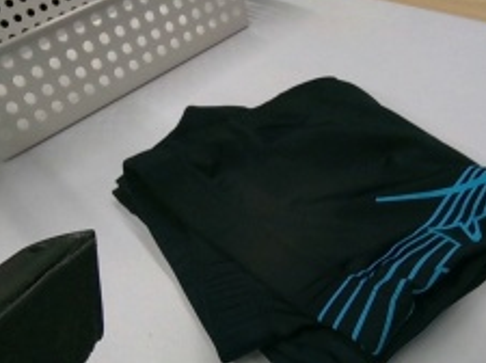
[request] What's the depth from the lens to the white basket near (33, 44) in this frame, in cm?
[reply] 35 cm
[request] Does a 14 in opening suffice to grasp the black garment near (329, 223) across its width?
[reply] yep
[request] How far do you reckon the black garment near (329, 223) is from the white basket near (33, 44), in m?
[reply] 0.27 m
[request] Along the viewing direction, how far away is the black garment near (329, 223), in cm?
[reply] 25 cm
